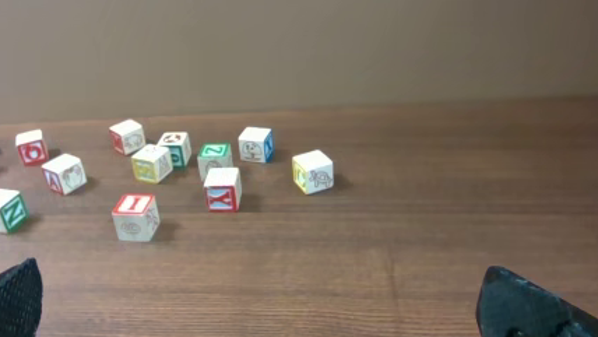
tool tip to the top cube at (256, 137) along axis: 37.7 cm.
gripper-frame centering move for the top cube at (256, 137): Left 0.6 cm, then down 15.2 cm.
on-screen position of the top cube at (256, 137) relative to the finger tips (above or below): Above.
